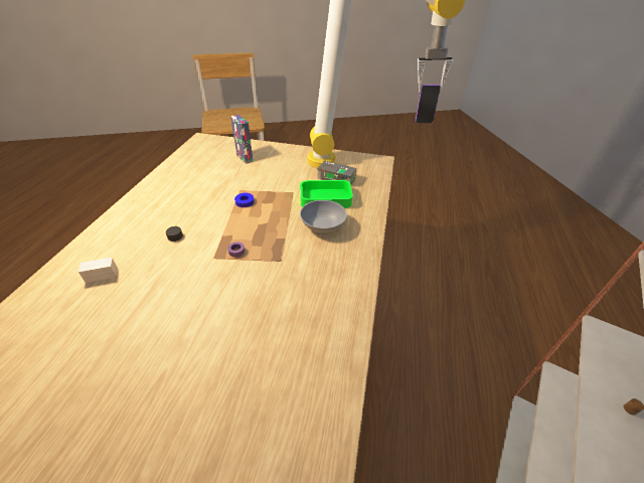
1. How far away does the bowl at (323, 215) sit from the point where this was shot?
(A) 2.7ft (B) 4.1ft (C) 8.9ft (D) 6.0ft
B
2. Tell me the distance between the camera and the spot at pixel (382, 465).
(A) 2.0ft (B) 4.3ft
B
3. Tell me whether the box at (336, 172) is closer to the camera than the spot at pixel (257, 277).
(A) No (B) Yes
A
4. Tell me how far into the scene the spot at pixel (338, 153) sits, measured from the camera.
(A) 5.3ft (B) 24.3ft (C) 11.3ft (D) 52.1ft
A
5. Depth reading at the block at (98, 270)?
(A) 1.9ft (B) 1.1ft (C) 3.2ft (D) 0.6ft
C
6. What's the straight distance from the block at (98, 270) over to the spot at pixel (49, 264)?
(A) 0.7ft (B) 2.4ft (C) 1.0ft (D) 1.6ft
A
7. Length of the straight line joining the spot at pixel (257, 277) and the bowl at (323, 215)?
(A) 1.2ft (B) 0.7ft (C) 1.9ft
A
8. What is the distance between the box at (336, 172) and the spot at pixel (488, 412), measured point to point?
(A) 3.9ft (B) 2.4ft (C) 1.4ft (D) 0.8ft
A
